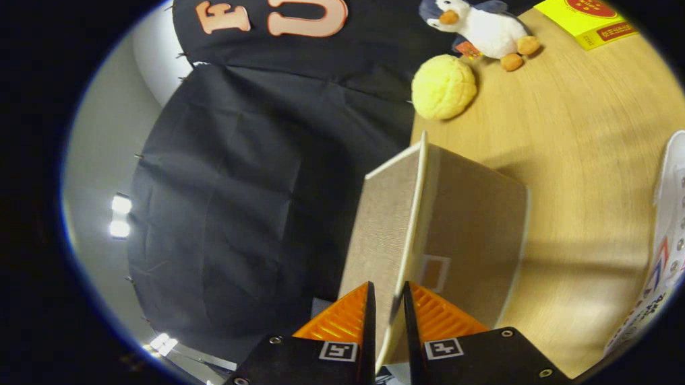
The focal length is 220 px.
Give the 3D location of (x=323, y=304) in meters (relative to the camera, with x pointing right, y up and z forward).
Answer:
(-0.111, -0.580, 0.889)

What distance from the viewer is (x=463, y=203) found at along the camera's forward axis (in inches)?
7.33

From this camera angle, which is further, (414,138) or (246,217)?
(246,217)

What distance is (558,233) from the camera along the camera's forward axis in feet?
0.536

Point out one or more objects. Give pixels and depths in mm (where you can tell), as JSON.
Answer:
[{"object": "lid", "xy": [410, 224]}, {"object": "box", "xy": [477, 237], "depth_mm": 189}, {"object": "black cloth wall", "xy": [236, 197], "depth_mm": 885}, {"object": "tabletop", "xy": [586, 143]}, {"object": "red label", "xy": [591, 5]}]

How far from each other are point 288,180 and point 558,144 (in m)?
0.904

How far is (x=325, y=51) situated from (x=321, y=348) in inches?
39.50

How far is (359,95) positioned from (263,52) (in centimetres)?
52.8

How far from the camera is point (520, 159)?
9.80 inches

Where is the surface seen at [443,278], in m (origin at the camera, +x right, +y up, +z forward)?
(0.089, -0.093, 0.173)

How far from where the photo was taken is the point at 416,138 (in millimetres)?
657

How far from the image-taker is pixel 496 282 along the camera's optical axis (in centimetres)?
19.4

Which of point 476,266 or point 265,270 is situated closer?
point 476,266

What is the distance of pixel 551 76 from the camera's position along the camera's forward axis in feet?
0.575

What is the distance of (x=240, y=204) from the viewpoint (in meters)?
0.886

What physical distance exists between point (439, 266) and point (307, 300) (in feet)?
3.073

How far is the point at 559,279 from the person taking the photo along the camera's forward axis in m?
0.140

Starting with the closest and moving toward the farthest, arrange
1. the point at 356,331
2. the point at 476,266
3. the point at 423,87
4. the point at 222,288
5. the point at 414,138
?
the point at 356,331, the point at 476,266, the point at 423,87, the point at 414,138, the point at 222,288
